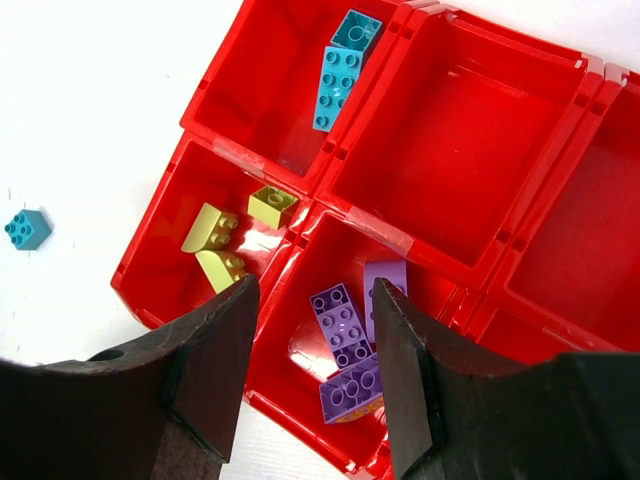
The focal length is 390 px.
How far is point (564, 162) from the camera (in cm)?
22.2
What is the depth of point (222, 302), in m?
0.11
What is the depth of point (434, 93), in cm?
31.9
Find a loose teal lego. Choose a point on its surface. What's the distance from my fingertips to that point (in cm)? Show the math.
Where the fingertips would meet: pixel (313, 287), depth: about 14.9 cm
Loose teal lego: pixel (27, 229), depth: about 40.9 cm
Forward = object depth - fingertip depth = 40.9 - 14.9 = 26.0 cm
Right of the fingertips: about -31.1 cm
Down from the fingertips: about -2.8 cm
Distance = sqrt(forward^2 + right^2 + down^2) = sqrt(26.0^2 + (-31.1)^2 + (-2.8)^2) = 40.6 cm
